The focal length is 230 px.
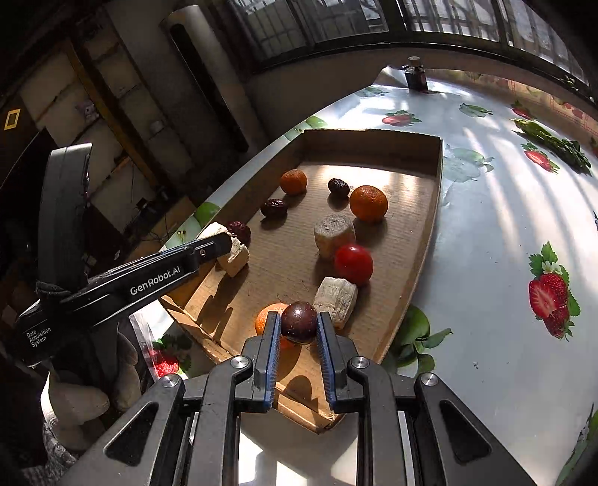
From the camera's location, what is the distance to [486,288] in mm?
128

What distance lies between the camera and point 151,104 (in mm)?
1192

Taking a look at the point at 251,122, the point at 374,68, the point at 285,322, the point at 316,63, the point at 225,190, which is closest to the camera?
the point at 285,322

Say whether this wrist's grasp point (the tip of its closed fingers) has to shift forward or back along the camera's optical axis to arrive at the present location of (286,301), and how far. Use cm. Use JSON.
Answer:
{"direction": "forward", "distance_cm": 5.5}

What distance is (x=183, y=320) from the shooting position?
0.564ft

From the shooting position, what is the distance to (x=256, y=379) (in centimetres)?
6.8

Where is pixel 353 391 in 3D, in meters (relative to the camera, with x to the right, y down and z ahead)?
(0.019, 0.044, 0.065)

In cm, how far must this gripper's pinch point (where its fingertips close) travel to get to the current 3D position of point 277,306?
3.1

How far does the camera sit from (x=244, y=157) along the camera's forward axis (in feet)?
5.882

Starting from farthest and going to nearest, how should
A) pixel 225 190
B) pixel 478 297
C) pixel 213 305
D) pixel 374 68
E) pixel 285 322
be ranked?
pixel 374 68 → pixel 225 190 → pixel 213 305 → pixel 478 297 → pixel 285 322

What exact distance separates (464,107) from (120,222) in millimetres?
2124

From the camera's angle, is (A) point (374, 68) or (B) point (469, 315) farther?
(A) point (374, 68)

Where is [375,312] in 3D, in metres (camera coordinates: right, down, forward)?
(0.057, 0.038, 0.153)

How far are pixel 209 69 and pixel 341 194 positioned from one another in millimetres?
1743

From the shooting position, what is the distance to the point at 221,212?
24.3 centimetres

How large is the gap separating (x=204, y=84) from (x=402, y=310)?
1.905 m

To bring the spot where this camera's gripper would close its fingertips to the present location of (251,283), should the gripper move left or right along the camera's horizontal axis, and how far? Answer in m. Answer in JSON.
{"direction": "left", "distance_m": 0.041}

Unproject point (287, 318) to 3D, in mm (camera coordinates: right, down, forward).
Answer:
(-4, 29, 108)

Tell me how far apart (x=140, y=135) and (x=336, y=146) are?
176.1 centimetres

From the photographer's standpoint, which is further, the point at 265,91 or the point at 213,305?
the point at 265,91

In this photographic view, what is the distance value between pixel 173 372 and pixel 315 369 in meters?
0.132

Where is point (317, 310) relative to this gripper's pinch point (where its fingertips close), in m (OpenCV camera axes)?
(0.013, -0.003, 0.014)

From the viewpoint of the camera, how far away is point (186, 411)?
0.184 ft

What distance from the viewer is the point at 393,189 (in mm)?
218

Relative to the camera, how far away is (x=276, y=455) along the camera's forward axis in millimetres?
113

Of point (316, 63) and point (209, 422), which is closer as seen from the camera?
point (209, 422)

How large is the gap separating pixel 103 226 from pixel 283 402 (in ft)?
6.390
